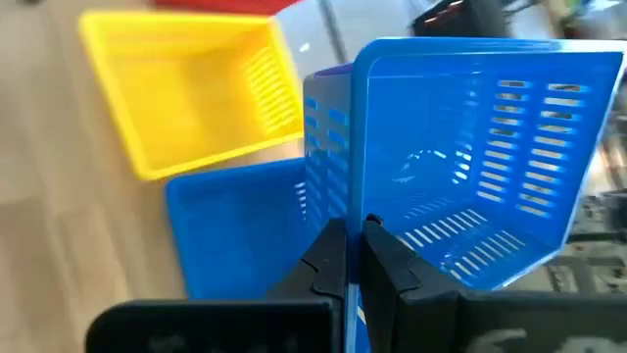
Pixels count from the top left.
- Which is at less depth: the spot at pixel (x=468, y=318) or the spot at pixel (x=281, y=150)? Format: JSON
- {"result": "spot at pixel (x=468, y=318)"}
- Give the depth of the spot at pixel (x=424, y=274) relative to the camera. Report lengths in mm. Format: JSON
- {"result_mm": 67}
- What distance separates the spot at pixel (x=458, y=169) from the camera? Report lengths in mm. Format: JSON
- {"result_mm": 224}
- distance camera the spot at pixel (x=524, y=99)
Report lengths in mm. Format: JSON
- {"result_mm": 201}
